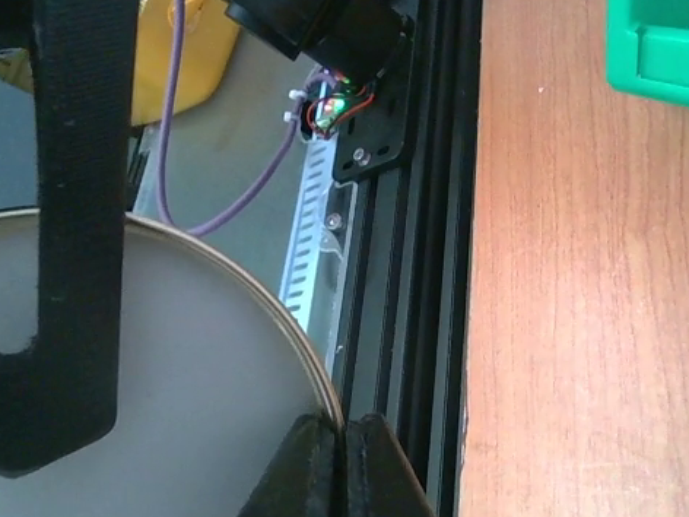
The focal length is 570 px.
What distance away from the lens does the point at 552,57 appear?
0.314m

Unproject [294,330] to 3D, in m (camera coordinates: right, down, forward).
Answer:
(-0.008, 0.012, 0.093)

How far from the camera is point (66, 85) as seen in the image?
0.205ft

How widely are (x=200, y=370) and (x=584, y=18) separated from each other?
30.1cm

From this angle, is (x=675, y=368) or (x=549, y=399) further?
(x=549, y=399)

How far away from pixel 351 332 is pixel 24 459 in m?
0.294

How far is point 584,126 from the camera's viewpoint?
0.284 meters

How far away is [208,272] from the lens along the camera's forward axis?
91mm

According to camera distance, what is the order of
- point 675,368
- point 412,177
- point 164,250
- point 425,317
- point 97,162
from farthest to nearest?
1. point 412,177
2. point 425,317
3. point 675,368
4. point 164,250
5. point 97,162

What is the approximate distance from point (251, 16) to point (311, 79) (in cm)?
15.6

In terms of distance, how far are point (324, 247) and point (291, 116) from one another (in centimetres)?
14.5

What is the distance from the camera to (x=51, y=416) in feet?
0.238

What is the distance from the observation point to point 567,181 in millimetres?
281

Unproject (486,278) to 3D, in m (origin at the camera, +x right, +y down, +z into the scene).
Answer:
(0.073, 0.010, 0.297)

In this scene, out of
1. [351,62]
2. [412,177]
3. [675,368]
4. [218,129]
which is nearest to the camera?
[675,368]

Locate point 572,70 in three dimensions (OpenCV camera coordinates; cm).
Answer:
(12.1, -10.0, 30.1)

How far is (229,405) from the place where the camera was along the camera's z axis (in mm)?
94

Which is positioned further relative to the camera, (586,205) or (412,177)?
(412,177)

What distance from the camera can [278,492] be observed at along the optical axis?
0.068 meters

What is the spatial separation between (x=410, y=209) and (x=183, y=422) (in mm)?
276

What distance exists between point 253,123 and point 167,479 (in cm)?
50.9

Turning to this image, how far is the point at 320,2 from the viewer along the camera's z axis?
1.155 feet

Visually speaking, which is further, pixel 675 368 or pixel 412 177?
pixel 412 177
